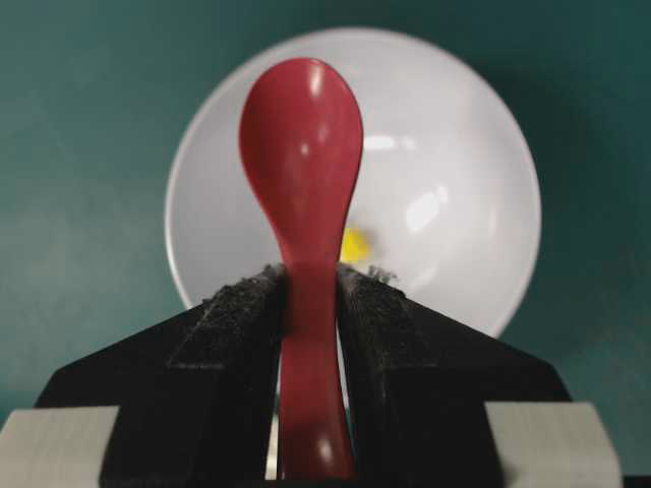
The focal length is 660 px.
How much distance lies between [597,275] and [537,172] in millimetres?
53

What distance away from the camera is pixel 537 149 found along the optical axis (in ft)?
0.986

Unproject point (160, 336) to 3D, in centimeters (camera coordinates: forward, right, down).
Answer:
(10.1, -2.5, 1.3)

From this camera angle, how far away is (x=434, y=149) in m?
0.290

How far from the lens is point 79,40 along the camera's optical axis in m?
0.351

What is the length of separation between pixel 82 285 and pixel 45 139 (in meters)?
0.081

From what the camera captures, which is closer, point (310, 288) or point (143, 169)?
point (310, 288)

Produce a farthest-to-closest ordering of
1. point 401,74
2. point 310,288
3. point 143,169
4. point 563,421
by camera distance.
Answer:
point 143,169 > point 401,74 > point 310,288 > point 563,421

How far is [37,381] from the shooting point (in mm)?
360

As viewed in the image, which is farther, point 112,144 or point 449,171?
point 112,144

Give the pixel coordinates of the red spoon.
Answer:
(303, 163)

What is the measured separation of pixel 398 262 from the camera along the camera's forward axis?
1.014 feet

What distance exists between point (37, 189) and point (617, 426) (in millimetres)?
315

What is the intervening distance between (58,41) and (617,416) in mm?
336

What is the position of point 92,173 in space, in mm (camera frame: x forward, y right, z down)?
(351, -122, -43)

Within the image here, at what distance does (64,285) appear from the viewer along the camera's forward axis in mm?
356

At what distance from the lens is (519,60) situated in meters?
0.301

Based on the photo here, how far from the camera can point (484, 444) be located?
74 millimetres
